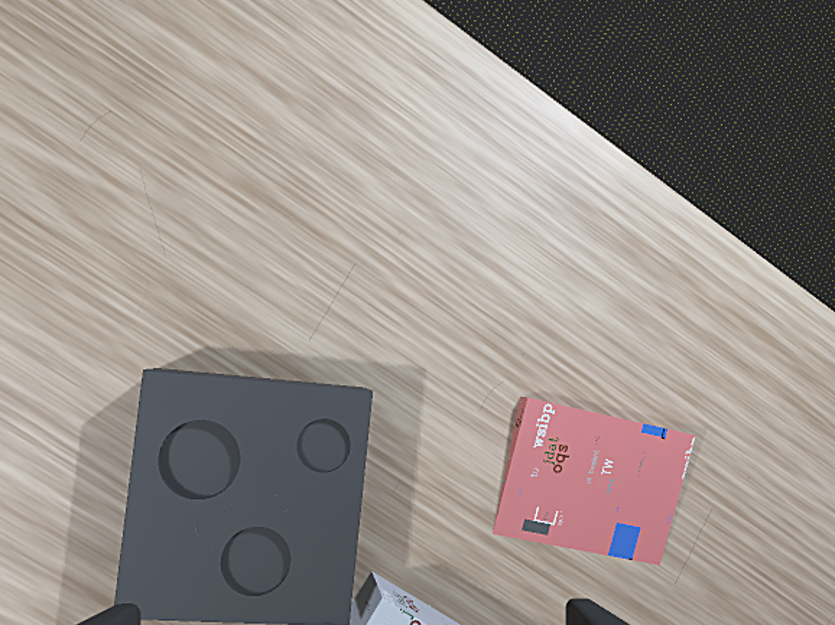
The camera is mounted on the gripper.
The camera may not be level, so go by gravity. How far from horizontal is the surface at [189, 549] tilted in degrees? 0
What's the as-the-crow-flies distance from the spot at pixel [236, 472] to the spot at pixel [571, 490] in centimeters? 21.9
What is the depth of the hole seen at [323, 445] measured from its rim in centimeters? 0.3
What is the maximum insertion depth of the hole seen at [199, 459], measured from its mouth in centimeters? 0.6
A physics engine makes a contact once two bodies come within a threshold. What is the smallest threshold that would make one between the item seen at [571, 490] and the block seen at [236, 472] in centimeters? 9.5
